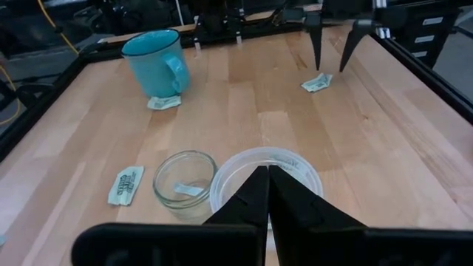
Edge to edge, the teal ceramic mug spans 9 cm.
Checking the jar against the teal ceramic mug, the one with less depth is the jar.
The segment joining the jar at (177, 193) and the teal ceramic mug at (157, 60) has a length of 23 cm.
